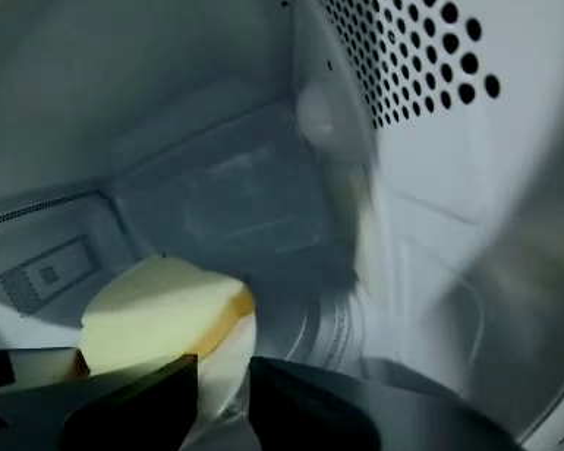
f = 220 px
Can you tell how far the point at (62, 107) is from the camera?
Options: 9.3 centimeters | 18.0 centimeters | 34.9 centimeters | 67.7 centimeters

9.3 centimeters

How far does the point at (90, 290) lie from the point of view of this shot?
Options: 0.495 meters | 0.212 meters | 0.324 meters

0.212 meters

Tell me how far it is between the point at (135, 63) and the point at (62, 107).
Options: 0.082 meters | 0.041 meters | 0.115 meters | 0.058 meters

0.058 meters

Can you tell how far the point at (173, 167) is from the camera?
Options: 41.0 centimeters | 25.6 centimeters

25.6 centimeters

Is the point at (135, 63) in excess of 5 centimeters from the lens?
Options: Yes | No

Yes

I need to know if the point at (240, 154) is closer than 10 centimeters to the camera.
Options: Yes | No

No

